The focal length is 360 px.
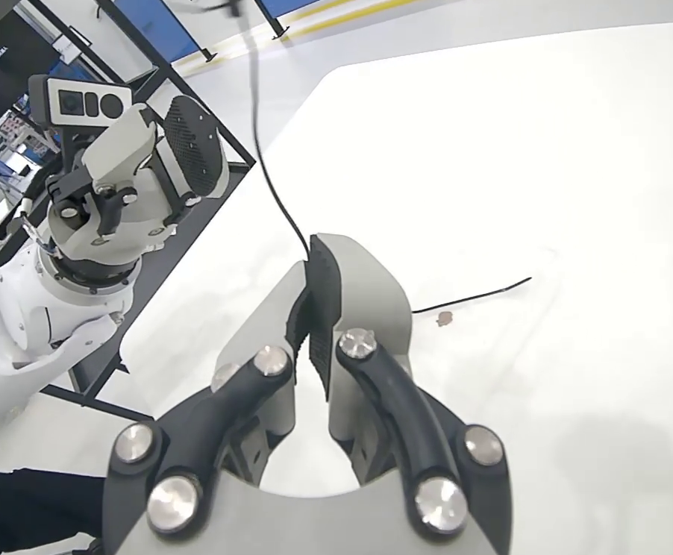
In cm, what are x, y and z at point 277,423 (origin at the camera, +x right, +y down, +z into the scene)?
(-1.5, 3.5, 8.5)

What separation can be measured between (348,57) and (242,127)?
0.795 meters

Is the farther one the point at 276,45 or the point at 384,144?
the point at 276,45

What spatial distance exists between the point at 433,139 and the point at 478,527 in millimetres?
399

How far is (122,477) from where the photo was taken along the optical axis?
65mm

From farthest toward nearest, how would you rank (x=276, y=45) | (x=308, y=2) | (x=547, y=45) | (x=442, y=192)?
(x=276, y=45) → (x=308, y=2) → (x=547, y=45) → (x=442, y=192)

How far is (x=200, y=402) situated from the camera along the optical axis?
0.076 metres

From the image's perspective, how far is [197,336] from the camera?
0.431 metres

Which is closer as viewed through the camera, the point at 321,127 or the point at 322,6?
the point at 321,127

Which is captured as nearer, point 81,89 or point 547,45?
point 81,89

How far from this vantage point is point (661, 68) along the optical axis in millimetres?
302

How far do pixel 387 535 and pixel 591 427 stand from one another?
0.695 feet

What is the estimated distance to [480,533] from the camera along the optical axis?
6.0 centimetres

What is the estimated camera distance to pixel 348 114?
52.1 cm

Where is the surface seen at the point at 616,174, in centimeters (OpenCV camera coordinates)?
(22.0, -7.7, 27.7)

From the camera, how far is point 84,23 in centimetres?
322.4

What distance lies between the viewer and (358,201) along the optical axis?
40.8 cm

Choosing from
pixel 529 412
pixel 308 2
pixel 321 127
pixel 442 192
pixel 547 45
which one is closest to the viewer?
pixel 529 412

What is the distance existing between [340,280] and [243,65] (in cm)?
353.9

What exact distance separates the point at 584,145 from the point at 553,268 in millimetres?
127

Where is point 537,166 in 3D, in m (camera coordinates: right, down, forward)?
(0.178, -0.093, 0.316)

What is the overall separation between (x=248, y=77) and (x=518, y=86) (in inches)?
114.53

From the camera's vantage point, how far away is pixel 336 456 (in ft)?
0.910
